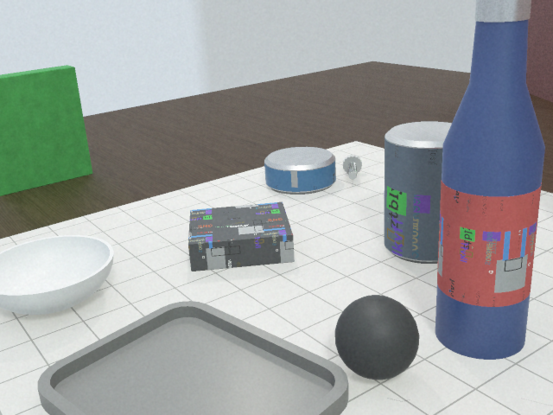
Query: the depth at the can at column 413, row 189 (m)? Digits only.
Result: 0.530
Query: I want to know how far the ball at column 377, row 337 is from the camera. Report lengths in m. Digits only.
Result: 0.380
Query: Please compare the bolt at column 352, row 166 and point column 240, row 313 and say which is nearer to the camera.
Result: point column 240, row 313
Query: How far off is the bolt at column 352, row 166 from the tray at column 193, row 371 (m)? Digits only.
Result: 0.407
